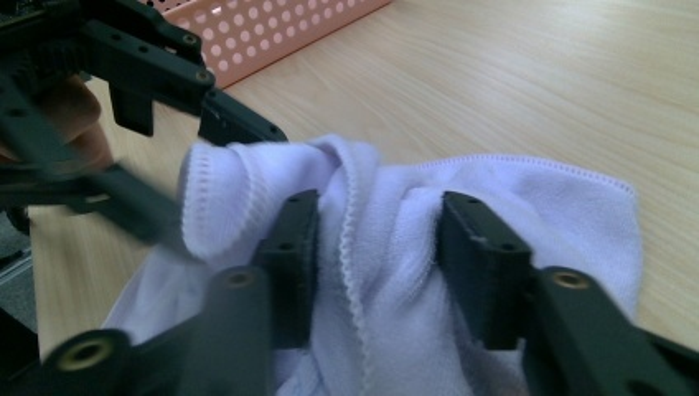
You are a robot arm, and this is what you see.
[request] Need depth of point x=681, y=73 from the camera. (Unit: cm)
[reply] 25.4 centimeters.
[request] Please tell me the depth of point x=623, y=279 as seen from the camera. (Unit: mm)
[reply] 160 millimeters.
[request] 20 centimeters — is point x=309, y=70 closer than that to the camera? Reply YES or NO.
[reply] NO.
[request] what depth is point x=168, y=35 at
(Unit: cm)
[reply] 15.4 centimeters.
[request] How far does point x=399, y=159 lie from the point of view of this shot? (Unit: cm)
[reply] 25.1 centimeters.
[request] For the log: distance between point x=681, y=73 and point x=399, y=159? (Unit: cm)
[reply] 21.1 centimeters.
